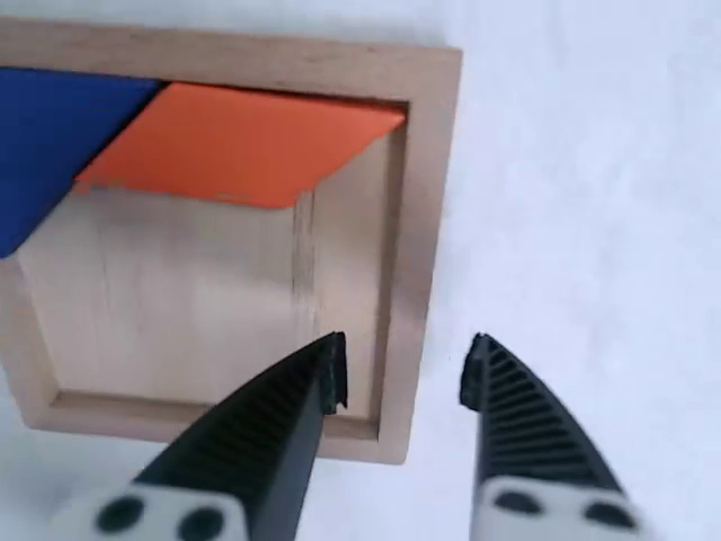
the spot at (514, 34) or the spot at (558, 352) in front: The spot at (514, 34).
the spot at (639, 317) vs the spot at (245, 30) nearer: The spot at (245, 30).
depth reading for the spot at (656, 438): 160 millimetres.
the spot at (261, 136) z distance from camera: 110 millimetres.
